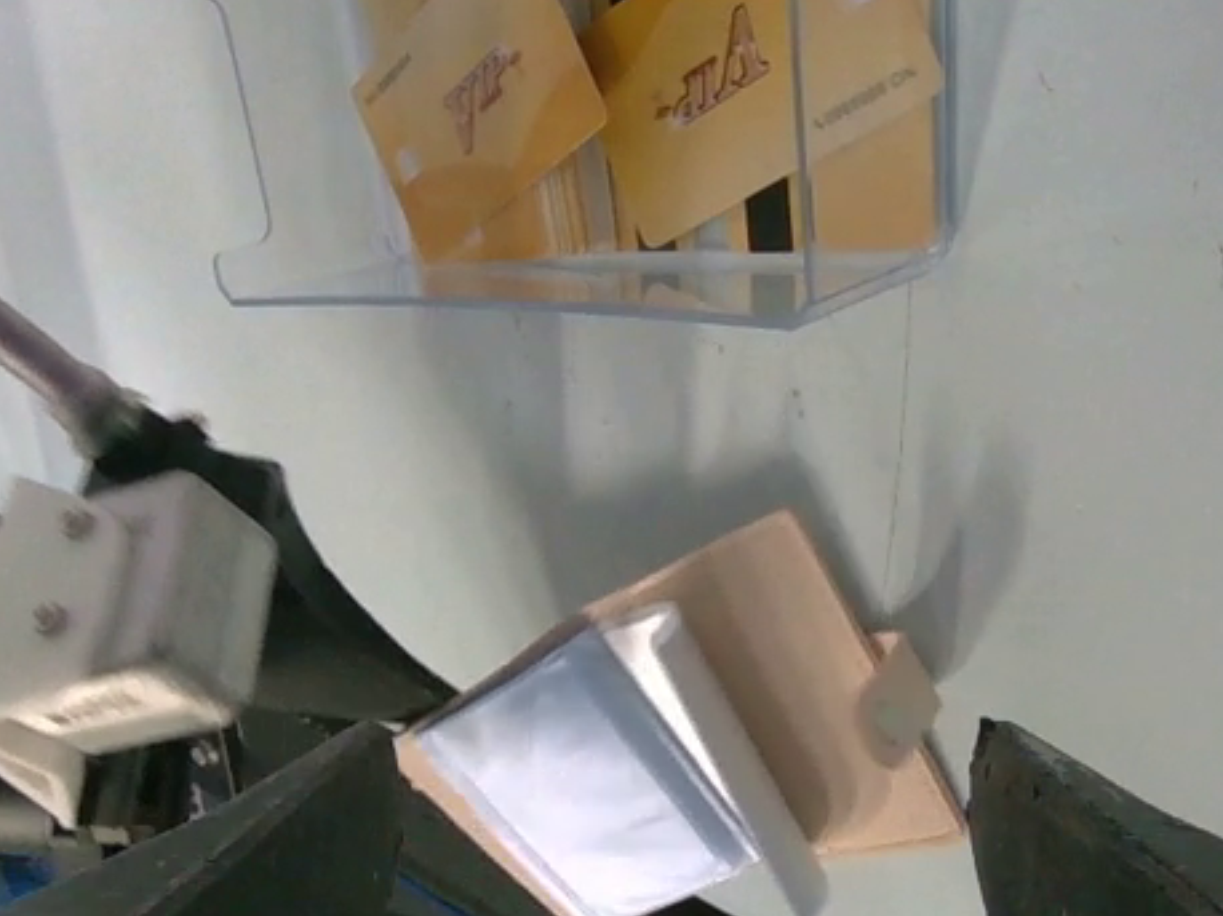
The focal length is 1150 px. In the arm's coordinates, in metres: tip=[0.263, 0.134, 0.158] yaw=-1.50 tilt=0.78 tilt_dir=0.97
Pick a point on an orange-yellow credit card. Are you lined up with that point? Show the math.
Orange-yellow credit card: pixel (476, 100)
Where the gripper would land if lowered vertically: (1087, 462)
Error right in the image ≈ -0.163 m
Error up in the image ≈ 0.072 m
Image right, in the arm's axes = (cos(yaw), sin(yaw)) = (cos(-1.50), sin(-1.50)) = (0.071, -0.997)
Image up, in the arm's axes = (-sin(yaw), cos(yaw)) = (0.997, 0.071)
Move = error right × image right + error up × image up = -0.163 × (0.071, -0.997) + 0.072 × (0.997, 0.071) = (0.060, 0.168) m
Target = tip + move = (0.263, 0.134) + (0.060, 0.168) = (0.323, 0.302) m
Distance to move = √(0.060² + 0.168²) = 0.178 m
Lined up (within 0.02 m)? 0.178 ≥ 0.02, so no
